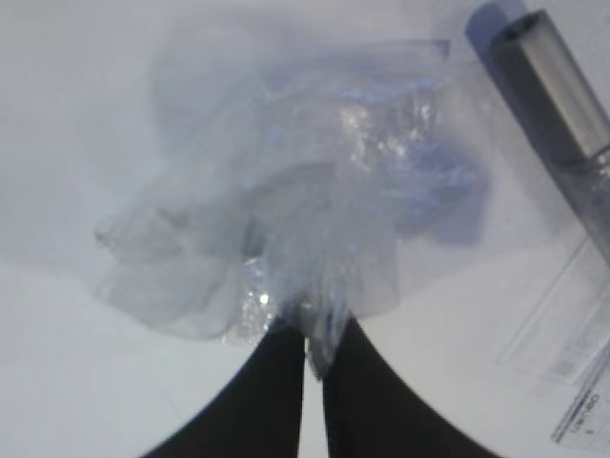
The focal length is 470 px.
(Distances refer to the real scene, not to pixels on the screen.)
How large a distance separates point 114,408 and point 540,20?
15.5cm

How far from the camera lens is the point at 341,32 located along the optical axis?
99mm

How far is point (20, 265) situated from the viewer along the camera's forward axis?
12.5 centimetres

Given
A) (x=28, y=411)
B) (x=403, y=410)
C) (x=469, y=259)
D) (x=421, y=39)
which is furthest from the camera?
(x=28, y=411)

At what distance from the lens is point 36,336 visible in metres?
0.14

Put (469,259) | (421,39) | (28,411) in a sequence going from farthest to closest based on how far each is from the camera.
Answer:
1. (28,411)
2. (469,259)
3. (421,39)

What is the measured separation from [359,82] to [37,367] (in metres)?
0.12

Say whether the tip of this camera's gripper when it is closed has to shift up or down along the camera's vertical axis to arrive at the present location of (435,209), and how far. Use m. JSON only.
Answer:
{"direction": "up", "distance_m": 0.033}

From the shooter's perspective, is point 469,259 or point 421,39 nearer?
point 421,39

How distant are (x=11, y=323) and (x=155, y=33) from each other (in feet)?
0.30

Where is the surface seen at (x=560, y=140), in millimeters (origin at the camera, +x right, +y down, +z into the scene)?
(54, -15, 99)

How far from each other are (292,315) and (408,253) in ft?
0.12

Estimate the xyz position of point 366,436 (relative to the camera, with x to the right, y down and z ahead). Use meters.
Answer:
(0.008, 0.031, 0.066)

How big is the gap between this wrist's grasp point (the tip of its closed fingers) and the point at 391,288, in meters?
0.02

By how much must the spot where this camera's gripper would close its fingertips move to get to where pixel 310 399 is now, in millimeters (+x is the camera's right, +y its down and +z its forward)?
(-1, 24, 22)

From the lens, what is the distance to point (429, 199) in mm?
114

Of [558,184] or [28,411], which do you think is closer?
[558,184]

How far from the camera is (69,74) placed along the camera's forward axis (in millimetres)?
103

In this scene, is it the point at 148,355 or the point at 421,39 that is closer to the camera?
the point at 421,39

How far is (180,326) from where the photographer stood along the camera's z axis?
0.13 m

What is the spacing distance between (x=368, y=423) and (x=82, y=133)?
88 mm

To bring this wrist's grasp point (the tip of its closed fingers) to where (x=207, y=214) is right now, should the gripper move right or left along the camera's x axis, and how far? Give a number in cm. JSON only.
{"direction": "left", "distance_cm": 2.7}

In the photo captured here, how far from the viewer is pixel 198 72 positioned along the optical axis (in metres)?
0.10

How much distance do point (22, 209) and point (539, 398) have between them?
0.15 metres

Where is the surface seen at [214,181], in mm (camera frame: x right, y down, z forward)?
(-22, -8, 114)

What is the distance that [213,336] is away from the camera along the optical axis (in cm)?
13.3

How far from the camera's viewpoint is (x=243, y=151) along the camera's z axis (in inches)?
4.36
